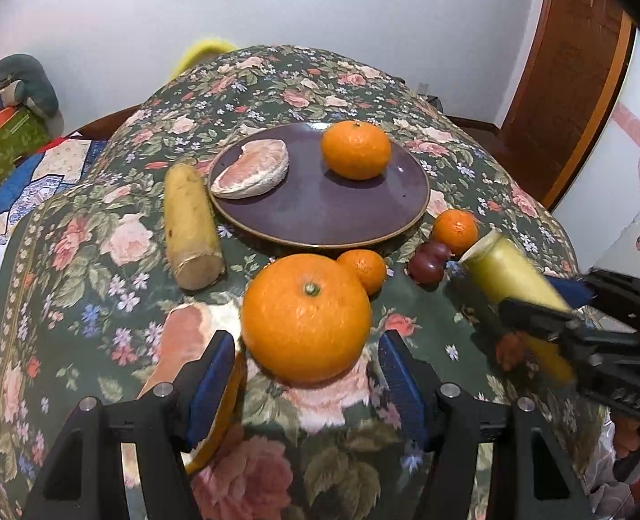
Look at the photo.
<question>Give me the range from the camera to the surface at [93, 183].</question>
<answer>227 mm</answer>
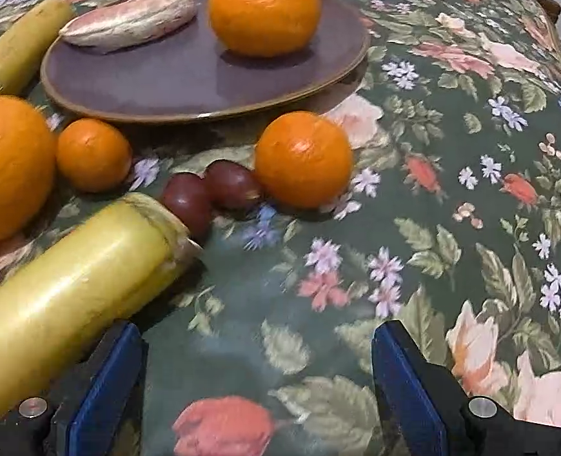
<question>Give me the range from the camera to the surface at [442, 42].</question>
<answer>266 mm</answer>
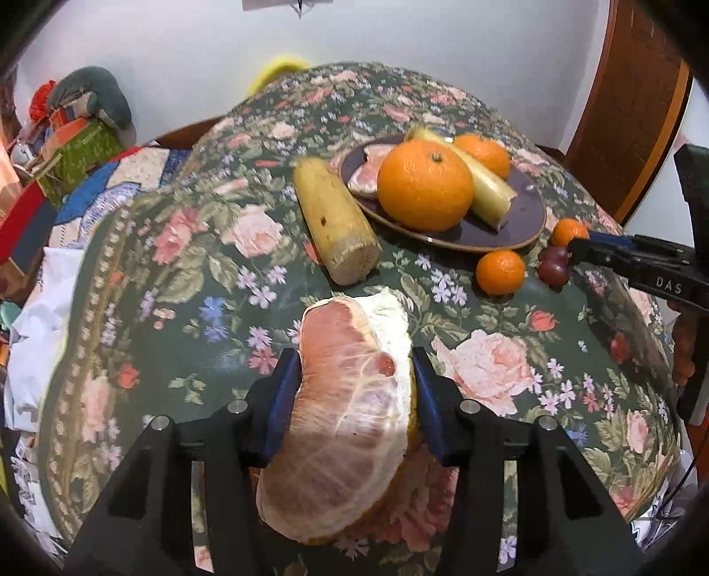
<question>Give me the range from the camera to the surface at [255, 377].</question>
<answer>122 mm</answer>
